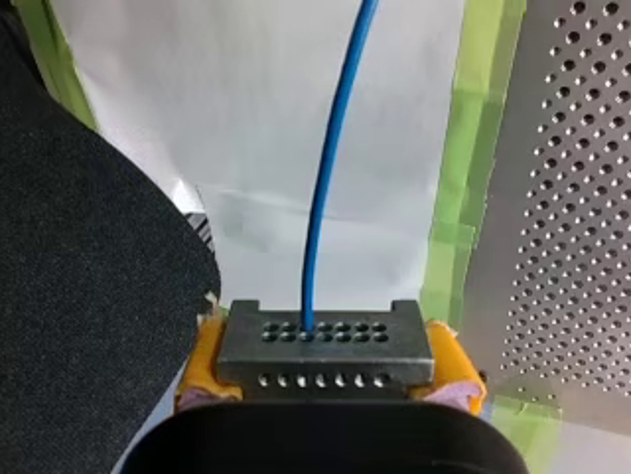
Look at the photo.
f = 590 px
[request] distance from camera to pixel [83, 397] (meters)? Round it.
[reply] about 0.57 meters
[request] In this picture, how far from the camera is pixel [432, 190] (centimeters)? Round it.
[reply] about 53 centimeters
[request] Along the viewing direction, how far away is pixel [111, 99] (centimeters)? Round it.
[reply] about 62 centimeters
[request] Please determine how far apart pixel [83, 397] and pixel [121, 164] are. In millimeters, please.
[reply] about 247 millimeters
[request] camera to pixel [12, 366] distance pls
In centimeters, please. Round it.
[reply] about 52 centimeters
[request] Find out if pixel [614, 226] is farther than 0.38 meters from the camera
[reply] yes
